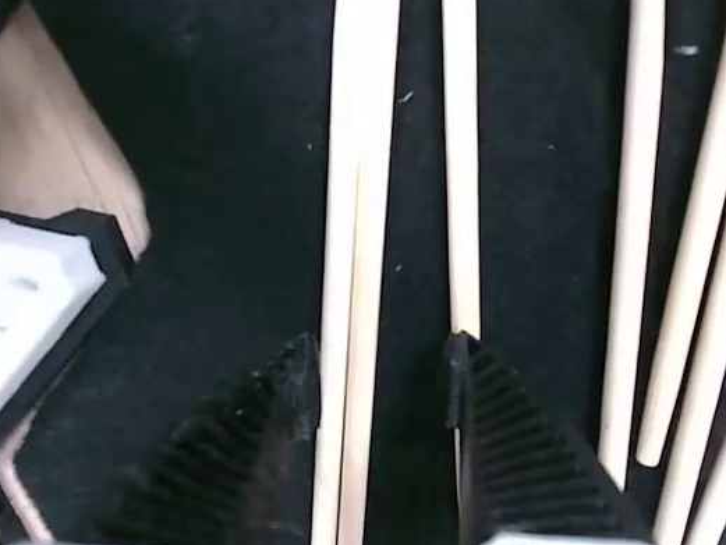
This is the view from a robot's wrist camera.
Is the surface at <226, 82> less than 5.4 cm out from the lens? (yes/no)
no
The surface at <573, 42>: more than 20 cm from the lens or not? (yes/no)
no
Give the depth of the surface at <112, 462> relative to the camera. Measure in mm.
I'd estimate 141 mm.
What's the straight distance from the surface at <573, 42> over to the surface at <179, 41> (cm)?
About 7.3 cm, straight-line.
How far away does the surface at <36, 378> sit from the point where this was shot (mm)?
Around 133 mm.
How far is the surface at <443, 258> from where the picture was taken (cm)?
Its depth is about 12.8 cm.
